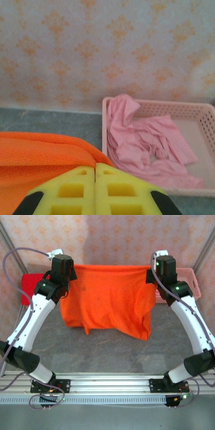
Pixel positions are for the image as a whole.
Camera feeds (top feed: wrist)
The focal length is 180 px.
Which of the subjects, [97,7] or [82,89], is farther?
[82,89]

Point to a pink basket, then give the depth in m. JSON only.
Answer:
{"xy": [212, 128], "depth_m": 0.533}

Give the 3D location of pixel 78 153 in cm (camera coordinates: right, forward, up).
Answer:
(-1.6, 9.6, -2.6)

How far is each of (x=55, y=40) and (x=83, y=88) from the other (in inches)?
6.54

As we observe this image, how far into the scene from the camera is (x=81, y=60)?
450mm

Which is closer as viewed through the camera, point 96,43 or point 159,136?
point 96,43

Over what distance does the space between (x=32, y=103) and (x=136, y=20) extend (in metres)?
0.402

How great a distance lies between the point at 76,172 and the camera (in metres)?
0.079

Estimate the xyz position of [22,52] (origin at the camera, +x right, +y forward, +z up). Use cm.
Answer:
(-21.4, 42.3, 13.9)

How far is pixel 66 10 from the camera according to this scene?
35.4cm

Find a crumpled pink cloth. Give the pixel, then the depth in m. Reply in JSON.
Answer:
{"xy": [143, 143], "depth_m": 0.509}

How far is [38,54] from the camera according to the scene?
430mm

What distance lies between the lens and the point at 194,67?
1.565 feet

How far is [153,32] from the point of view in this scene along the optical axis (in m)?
0.399

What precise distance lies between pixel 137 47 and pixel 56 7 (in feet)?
0.666

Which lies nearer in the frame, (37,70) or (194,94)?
(37,70)

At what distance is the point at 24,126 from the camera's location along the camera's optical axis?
522mm

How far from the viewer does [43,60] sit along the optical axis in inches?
17.54

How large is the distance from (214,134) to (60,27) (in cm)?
50.8
